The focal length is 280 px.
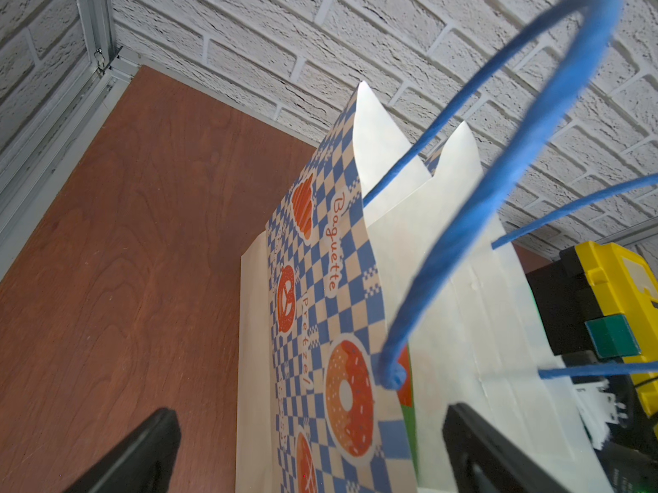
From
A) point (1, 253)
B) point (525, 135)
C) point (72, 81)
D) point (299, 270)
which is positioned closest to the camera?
point (525, 135)

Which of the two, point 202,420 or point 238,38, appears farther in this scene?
point 238,38

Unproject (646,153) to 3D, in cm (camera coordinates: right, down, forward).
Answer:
(59.3, -16.3, 56.8)

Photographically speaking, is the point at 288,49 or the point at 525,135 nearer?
the point at 525,135

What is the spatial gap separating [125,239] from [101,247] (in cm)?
2.5

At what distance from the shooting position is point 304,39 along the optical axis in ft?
1.46

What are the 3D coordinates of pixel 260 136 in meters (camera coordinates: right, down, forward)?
(-0.122, -0.180, 0.495)

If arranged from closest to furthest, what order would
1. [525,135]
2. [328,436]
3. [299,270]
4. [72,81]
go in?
1. [525,135]
2. [328,436]
3. [299,270]
4. [72,81]

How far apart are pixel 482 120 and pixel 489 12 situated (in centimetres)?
16.9

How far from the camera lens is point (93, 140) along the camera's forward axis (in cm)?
35.7

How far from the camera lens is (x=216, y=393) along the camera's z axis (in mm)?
303

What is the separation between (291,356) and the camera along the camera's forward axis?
21.3cm

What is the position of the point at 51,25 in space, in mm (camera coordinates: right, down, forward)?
(-347, -259, 342)

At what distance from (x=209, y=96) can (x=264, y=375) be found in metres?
0.43

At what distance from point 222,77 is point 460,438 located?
57.1 cm

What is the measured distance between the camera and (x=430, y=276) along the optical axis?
2.88 inches

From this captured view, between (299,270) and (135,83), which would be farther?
(135,83)

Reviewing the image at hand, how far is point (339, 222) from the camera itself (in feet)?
0.58

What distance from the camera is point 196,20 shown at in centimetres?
43.0

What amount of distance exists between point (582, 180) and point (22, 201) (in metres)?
0.95

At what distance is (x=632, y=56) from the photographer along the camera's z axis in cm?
44.5

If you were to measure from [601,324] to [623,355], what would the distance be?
5.3 centimetres

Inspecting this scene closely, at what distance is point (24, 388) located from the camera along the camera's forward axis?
0.771 feet
